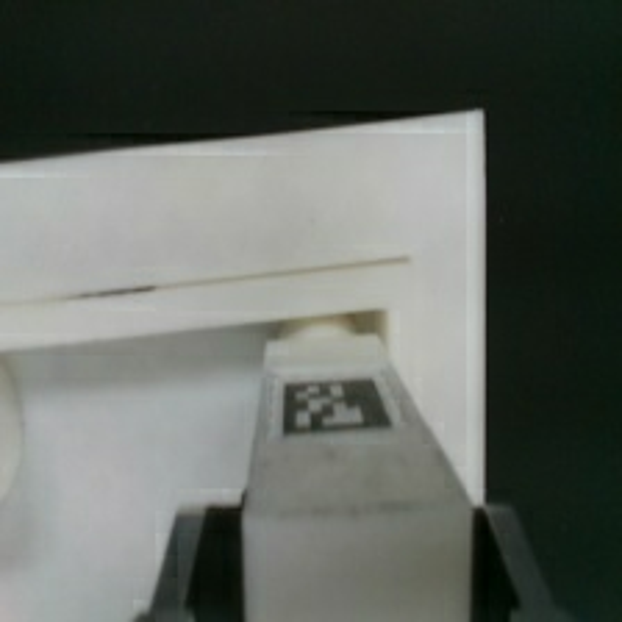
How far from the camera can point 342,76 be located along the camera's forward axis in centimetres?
13.9

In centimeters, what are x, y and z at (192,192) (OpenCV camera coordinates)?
(-3.2, -1.7, 11.5)

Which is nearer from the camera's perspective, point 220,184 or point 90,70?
point 220,184

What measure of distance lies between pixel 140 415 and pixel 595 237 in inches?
6.18

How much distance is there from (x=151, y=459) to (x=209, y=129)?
0.066 metres

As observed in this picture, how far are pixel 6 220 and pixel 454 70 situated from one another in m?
0.130

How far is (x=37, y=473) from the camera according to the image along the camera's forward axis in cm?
15.0

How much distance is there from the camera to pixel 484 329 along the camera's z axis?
150 millimetres

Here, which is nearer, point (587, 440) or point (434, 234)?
point (434, 234)

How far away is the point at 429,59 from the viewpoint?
5.49 inches

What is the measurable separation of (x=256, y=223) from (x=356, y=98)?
45 millimetres

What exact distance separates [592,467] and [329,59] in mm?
123

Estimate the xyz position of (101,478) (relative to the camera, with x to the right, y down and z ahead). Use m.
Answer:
(-0.073, 0.033, 0.151)

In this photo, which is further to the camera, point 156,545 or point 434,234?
point 156,545

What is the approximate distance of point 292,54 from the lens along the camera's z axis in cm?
13.8

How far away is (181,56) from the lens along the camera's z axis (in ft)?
0.449

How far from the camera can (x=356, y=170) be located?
11.6 centimetres

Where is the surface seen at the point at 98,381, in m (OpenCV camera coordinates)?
(-0.072, 0.014, 0.147)

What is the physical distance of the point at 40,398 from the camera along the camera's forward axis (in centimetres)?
14.7

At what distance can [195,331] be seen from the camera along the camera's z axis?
0.146m

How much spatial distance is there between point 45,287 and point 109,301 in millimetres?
16
